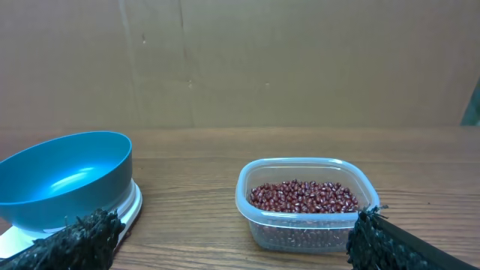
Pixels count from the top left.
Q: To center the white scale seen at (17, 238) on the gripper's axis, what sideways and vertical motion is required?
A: Left: 27.7 cm, down: 17.4 cm
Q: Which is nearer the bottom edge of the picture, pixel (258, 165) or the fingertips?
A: The fingertips
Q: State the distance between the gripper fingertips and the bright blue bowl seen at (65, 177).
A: ~38.5 cm
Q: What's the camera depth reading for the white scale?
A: ~30.3 cm
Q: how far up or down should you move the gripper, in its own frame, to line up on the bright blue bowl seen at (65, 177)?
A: Down: 14.4 cm
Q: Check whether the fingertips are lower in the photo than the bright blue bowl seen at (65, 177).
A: Yes
